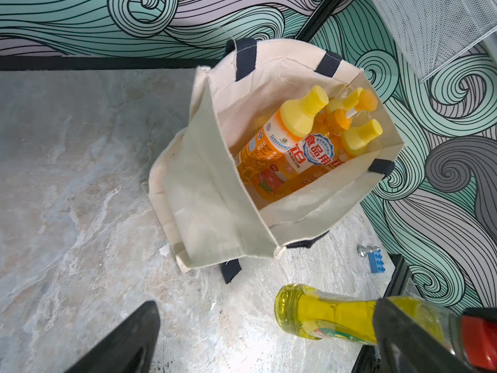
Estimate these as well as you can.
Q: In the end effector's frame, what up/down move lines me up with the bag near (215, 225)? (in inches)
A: It's 2.2 inches down in the gripper's frame.
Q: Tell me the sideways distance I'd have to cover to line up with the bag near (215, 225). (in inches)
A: I'd say 2.1 inches left.
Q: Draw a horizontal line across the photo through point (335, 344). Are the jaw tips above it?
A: Yes.
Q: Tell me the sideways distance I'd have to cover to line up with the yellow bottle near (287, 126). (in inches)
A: I'd say 1.2 inches right.
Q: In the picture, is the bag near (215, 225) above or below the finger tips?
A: In the picture, the bag near (215, 225) is above the finger tips.
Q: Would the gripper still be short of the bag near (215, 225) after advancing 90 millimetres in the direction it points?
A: Yes
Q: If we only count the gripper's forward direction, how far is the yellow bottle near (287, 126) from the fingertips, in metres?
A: 0.245 metres forward.
